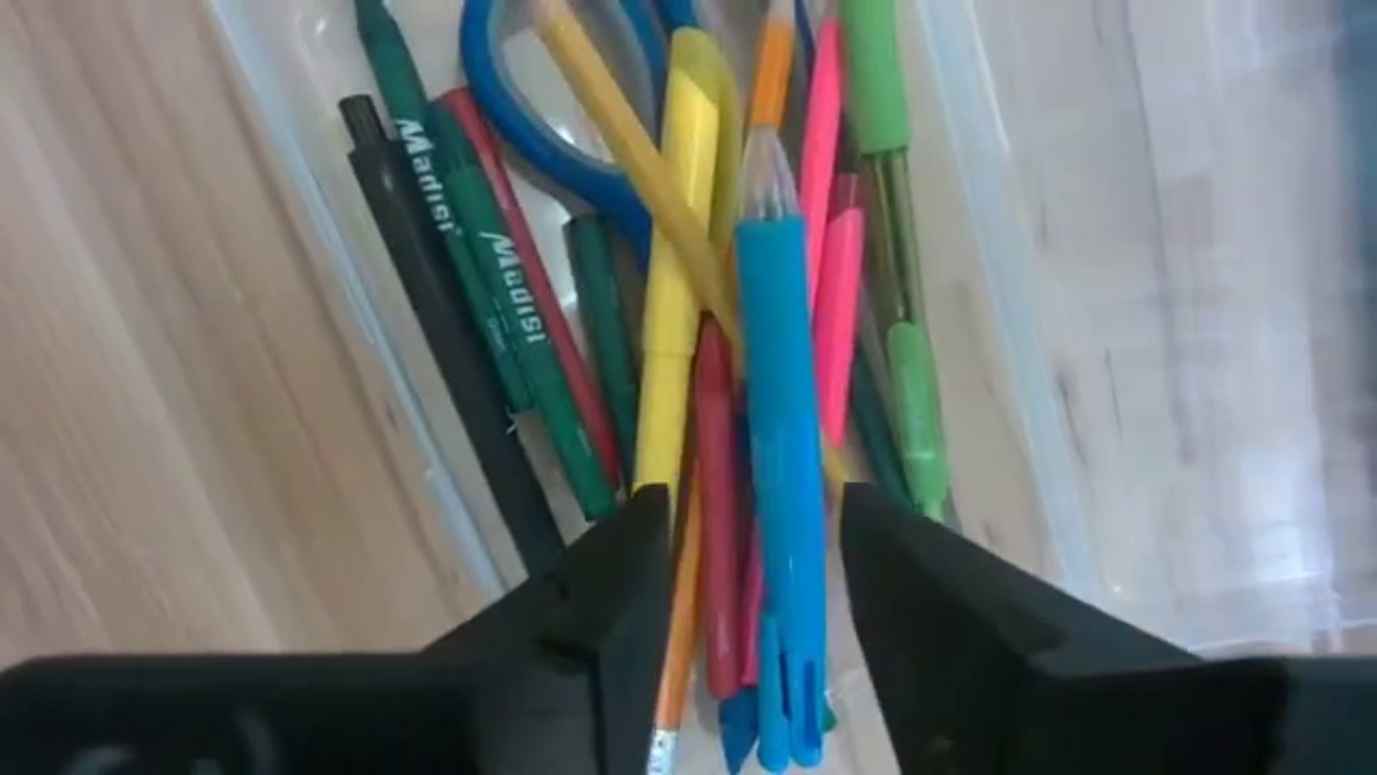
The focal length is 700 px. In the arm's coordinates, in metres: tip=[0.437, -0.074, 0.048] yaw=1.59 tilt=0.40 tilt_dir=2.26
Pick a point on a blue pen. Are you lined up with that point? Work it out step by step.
Blue pen: at (784, 431)
Spot straight below the gripper: (677, 456)
Gap right in the picture ≈ 0.019 m
Gap up in the picture ≈ 0.007 m
Picture right, in the arm's axes = (cos(yaw), sin(yaw)) = (cos(1.59), sin(1.59)) = (-0.019, 1.000)
Picture up, in the arm's axes = (-sin(yaw), cos(yaw)) = (-1.000, -0.019)
Move = gap right * picture right + gap up * picture up = 0.019 * (-0.019, 1.000) + 0.007 * (-1.000, -0.019) = (-0.007, 0.019) m
Goal = tip + move = (0.437, -0.074) + (-0.007, 0.019) = (0.430, -0.055) m
Length of the move = sqrt((-0.007)^2 + 0.019^2) = 0.02025 m
Lined up (within 0.02 m)? 0.02025 >= 0.02, so no
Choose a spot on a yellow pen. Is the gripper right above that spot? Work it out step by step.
Yellow pen: at (670, 313)
Spot straight below the gripper: (677, 456)
Gap right in the picture ≈ -0.001 m
Gap up in the picture ≈ 0.030 m
Picture right, in the arm's axes = (cos(yaw), sin(yaw)) = (cos(1.59), sin(1.59)) = (-0.019, 1.000)
Picture up, in the arm's axes = (-sin(yaw), cos(yaw)) = (-1.000, -0.019)
Move = gap right * picture right + gap up * picture up = -0.001 * (-0.019, 1.000) + 0.030 * (-1.000, -0.019) = (-0.030, -0.002) m
Goal = tip + move = (0.437, -0.074) + (-0.030, -0.002) = (0.407, -0.076) m
Length of the move = sqrt((-0.030)^2 + (-0.002)^2) = 0.030 m
Lined up (within 0.02 m)? 0.030 >= 0.02, so no
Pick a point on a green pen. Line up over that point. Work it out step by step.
Green pen: at (883, 194)
Spot straight below the gripper: (677, 456)
Gap right in the picture ≈ 0.050 m
Gap up in the picture ≈ 0.058 m
Picture right, in the arm's axes = (cos(yaw), sin(yaw)) = (cos(1.59), sin(1.59)) = (-0.019, 1.000)
Picture up, in the arm's axes = (-sin(yaw), cos(yaw)) = (-1.000, -0.019)
Move = gap right * picture right + gap up * picture up = 0.050 * (-0.019, 1.000) + 0.058 * (-1.000, -0.019) = (-0.059, 0.049) m
Goal = tip + move = (0.437, -0.074) + (-0.059, 0.049) = (0.378, -0.025) m
Length of the move = sqrt((-0.059)^2 + 0.049^2) = 0.077 m
Lined up before the move (within 0.02 m)? 0.077 >= 0.02, so no
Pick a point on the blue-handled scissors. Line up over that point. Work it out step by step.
Blue-handled scissors: at (573, 119)
Spot straight below the gripper: (677, 456)
Gap right in the picture ≈ -0.019 m
Gap up in the picture ≈ 0.072 m
Picture right, in the arm's axes = (cos(yaw), sin(yaw)) = (cos(1.59), sin(1.59)) = (-0.019, 1.000)
Picture up, in the arm's axes = (-sin(yaw), cos(yaw)) = (-1.000, -0.019)
Move = gap right * picture right + gap up * picture up = -0.019 * (-0.019, 1.000) + 0.072 * (-1.000, -0.019) = (-0.072, -0.020) m
Goal = tip + move = (0.437, -0.074) + (-0.072, -0.020) = (0.365, -0.094) m
Length of the move = sqrt((-0.072)^2 + (-0.020)^2) = 0.075 m
Lined up before the move (within 0.02 m)? 0.075 >= 0.02, so no
